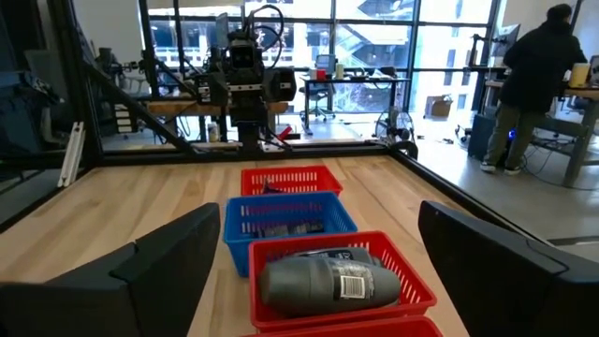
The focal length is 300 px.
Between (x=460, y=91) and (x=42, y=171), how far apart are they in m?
5.11

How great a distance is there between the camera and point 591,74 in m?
2.61

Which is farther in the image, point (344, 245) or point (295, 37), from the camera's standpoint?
point (295, 37)

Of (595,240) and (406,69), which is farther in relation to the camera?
(406,69)

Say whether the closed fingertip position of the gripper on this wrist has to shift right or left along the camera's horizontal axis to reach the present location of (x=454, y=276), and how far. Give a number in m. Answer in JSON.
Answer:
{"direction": "right", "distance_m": 0.035}

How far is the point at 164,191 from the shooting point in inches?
22.39

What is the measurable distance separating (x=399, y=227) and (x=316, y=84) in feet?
13.56

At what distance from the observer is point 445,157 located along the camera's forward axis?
3520 mm

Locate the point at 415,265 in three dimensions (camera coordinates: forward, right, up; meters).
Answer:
(0.373, 0.144, -0.120)

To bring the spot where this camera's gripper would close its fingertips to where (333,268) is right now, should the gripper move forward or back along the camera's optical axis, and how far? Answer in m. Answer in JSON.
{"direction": "forward", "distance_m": 0.141}

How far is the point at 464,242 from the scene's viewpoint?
0.270ft

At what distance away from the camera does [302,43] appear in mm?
4372

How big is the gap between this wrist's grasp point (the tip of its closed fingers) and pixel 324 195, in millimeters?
341

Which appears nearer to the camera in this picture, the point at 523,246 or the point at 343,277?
the point at 523,246

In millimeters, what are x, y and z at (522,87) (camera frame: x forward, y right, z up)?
(2639, 1971, 709)

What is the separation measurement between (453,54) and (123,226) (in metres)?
5.08

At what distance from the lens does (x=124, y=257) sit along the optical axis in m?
0.07

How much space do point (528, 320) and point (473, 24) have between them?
17.652 ft

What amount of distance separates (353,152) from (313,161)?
120 mm

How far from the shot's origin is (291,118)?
437.0cm

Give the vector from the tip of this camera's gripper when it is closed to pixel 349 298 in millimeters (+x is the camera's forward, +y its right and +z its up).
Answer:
(133, 30, -85)

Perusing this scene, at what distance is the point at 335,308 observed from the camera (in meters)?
0.24

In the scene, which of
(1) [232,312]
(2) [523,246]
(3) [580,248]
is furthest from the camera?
(3) [580,248]

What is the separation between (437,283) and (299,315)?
0.594 feet

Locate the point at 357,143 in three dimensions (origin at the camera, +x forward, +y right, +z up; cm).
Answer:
(86.1, 16.6, 7.0)

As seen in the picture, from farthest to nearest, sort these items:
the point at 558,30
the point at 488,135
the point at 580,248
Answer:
the point at 488,135
the point at 558,30
the point at 580,248

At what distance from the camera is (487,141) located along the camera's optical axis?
3325 millimetres
